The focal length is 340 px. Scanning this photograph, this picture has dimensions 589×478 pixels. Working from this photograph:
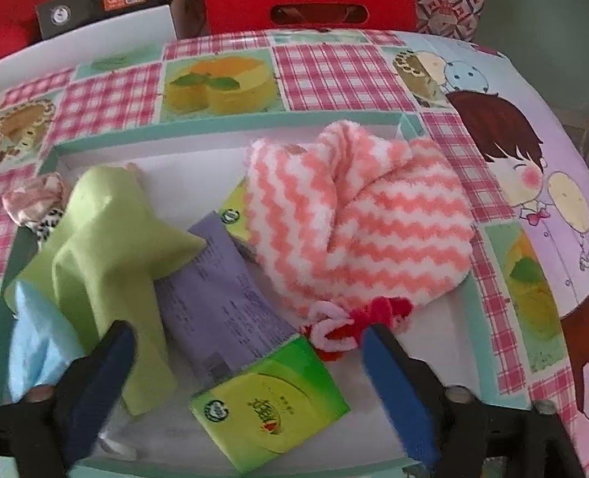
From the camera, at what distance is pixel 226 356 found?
166mm

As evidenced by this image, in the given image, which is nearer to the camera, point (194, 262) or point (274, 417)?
point (274, 417)

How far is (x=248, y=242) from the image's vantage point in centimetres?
18.9

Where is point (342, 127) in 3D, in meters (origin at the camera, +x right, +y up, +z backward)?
(0.034, 0.075, -0.220)

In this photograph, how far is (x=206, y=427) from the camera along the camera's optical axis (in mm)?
134

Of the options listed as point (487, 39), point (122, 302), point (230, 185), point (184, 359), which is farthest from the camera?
point (487, 39)

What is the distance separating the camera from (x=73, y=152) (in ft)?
0.753

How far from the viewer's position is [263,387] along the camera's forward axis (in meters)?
0.144

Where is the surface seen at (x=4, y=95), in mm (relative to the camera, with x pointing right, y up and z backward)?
(-393, 202, -306)

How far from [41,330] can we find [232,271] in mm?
103

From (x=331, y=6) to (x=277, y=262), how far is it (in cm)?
43.8

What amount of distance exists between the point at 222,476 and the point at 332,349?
8.4 centimetres

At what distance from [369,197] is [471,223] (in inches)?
2.67

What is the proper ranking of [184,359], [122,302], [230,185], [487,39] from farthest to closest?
[487,39] → [230,185] → [184,359] → [122,302]

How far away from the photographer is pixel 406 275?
0.186m

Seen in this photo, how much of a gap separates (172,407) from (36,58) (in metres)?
0.507

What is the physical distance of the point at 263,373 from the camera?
14.6 cm

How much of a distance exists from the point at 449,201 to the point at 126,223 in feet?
0.599

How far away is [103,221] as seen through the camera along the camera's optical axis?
13.2 cm

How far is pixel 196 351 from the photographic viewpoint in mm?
166

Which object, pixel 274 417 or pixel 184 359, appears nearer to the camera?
pixel 274 417

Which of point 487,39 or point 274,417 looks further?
point 487,39

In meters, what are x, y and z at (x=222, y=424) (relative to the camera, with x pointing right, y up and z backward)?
(-0.030, -0.085, -0.136)
